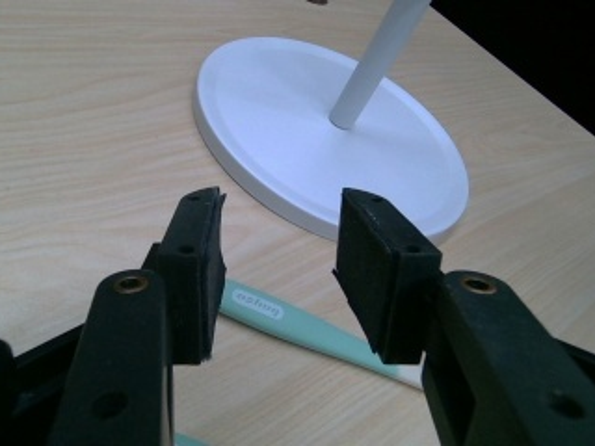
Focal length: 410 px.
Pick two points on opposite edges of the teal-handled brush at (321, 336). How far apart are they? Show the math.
Actual size: about 1.5 cm
Edges: (316, 350), (328, 321)
Apparent size = sqrt((328 - 316)^2 + (350 - 321)^2) = 31 px
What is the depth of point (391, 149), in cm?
29.1
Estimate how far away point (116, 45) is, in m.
0.279
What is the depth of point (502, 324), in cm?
6.3
